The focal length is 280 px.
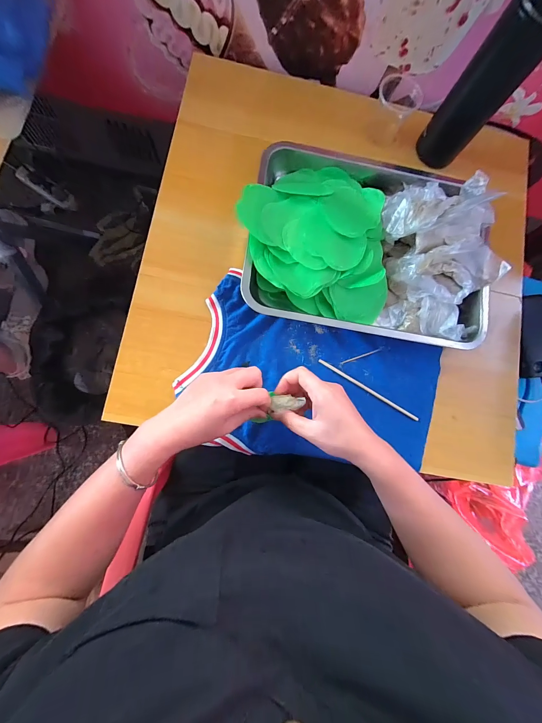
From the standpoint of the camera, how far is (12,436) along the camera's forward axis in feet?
2.228

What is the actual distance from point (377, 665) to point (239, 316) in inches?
14.08

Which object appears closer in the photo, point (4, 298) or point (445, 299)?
point (445, 299)

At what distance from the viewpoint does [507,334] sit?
1.541 ft

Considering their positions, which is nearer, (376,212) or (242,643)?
(242,643)

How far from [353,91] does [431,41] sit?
0.127 m

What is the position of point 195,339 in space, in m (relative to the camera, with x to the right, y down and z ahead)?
(-0.112, -0.033, 0.415)

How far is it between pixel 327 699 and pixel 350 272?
392mm

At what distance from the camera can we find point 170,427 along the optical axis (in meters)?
0.290

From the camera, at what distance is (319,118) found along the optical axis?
566mm

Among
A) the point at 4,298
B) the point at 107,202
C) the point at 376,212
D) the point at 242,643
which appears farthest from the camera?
the point at 107,202

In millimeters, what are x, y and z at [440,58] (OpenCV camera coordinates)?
(284, -508, 471)

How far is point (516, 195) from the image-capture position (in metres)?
0.529

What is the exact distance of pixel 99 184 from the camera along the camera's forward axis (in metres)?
0.979

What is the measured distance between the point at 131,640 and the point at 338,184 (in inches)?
21.96

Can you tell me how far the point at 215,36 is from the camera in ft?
1.590

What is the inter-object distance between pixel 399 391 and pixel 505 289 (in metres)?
0.282

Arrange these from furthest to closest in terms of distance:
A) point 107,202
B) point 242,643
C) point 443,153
point 107,202 > point 443,153 > point 242,643

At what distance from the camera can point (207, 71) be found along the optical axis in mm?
496

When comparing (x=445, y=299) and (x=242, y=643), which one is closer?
(x=242, y=643)

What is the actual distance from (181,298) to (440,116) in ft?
1.662

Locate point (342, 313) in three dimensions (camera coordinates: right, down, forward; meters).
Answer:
(0.102, -0.068, 0.403)

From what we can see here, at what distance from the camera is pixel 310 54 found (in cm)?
48.1
